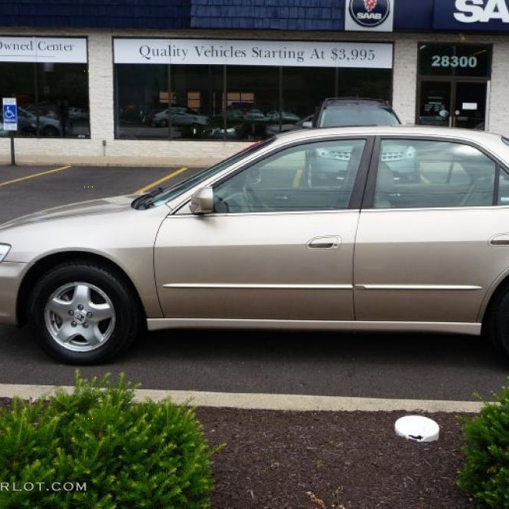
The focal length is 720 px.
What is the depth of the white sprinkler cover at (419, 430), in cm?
350.8
